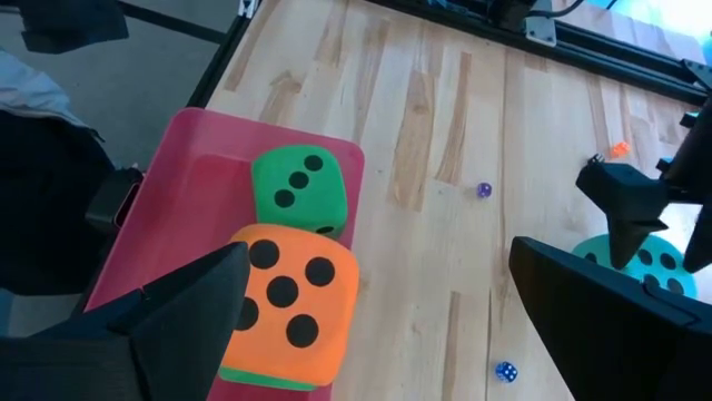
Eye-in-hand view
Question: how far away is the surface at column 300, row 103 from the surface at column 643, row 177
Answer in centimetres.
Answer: ~35.5 centimetres

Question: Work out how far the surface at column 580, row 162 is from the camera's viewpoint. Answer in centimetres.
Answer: Somewhere near 49.3 centimetres.

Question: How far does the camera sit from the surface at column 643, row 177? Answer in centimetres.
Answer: Depth: 29.3 centimetres.

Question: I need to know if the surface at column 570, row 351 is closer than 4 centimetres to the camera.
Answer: no

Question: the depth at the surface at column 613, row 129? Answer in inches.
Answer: 21.0 inches from the camera.

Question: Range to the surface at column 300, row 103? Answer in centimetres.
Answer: Maybe 45.0 centimetres.

